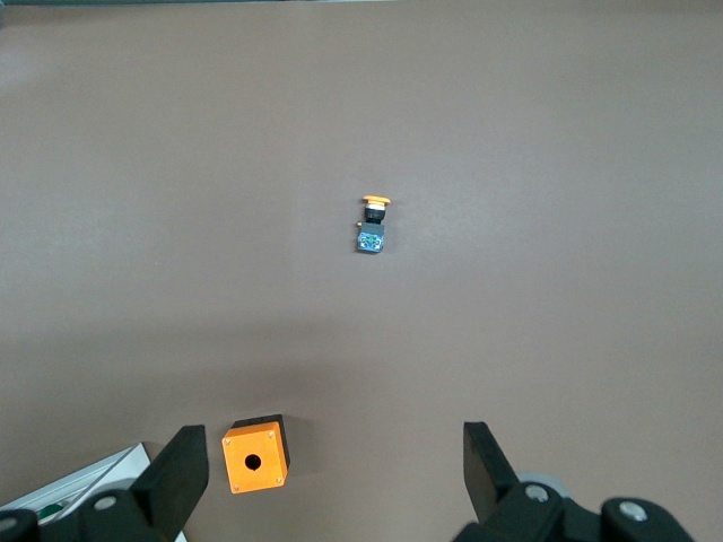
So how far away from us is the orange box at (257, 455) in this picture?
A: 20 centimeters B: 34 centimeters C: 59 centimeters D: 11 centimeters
C
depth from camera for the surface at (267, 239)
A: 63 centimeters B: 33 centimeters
A
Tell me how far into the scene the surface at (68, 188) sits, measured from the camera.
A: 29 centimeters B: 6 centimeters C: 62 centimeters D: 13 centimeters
C
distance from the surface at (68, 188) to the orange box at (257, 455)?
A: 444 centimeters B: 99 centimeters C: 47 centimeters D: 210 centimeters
C
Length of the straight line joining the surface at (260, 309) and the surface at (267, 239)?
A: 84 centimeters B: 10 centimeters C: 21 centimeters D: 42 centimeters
B
